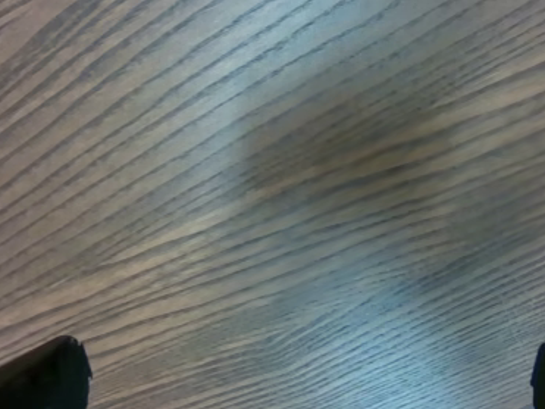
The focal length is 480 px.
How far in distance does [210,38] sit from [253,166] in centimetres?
6.1

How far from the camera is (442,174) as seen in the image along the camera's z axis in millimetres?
216

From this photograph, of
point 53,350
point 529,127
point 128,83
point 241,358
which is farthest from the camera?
point 241,358

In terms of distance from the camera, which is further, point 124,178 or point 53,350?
point 124,178

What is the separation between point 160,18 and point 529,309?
223mm

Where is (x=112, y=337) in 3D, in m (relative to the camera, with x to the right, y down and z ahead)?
(-0.085, 0.071, 0.263)

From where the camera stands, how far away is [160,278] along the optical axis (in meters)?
0.250

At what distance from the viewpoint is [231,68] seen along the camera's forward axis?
21.7 cm

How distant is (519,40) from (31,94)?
0.225m

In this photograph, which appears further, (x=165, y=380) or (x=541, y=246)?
(x=165, y=380)

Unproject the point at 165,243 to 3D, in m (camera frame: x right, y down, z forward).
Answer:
(-0.053, 0.019, 0.244)

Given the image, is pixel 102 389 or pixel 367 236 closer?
pixel 367 236

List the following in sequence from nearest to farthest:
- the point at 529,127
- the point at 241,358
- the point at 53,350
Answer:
the point at 53,350 < the point at 529,127 < the point at 241,358

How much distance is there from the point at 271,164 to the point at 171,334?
0.350ft

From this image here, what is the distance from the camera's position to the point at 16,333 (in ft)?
0.886

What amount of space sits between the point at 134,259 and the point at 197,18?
0.122 m

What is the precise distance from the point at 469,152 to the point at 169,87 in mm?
141

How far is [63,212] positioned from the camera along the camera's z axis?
247 millimetres

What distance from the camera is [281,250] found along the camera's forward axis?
0.777 feet

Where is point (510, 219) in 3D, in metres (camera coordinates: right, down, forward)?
(0.113, 0.007, 0.217)

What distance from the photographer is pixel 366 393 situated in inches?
9.90

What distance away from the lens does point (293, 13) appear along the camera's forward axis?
207 mm

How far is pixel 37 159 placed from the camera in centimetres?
24.1
